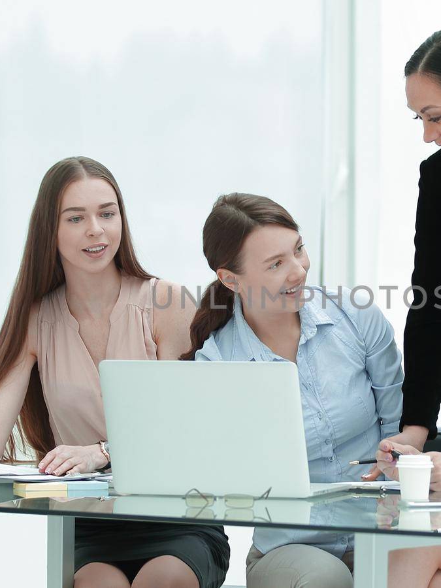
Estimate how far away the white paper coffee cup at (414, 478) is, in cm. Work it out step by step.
Opposite edges: (415, 454), (415, 502)
Physical size ≈ 8.2 cm
Size in pixels = 502 − 454 = 48 px
Focal length ≈ 3230 px
Distance = focal length × physical size ÷ size in pixels = 3230 × 8.2 ÷ 48 = 551.8 cm
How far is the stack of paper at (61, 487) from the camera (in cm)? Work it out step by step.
Opposite edges: (13, 489), (109, 489)
Physical size ≈ 16.9 cm
Size in pixels = 109 − 13 = 96 px
Distance = focal length × physical size ÷ size in pixels = 3230 × 16.9 ÷ 96 = 568.6 cm
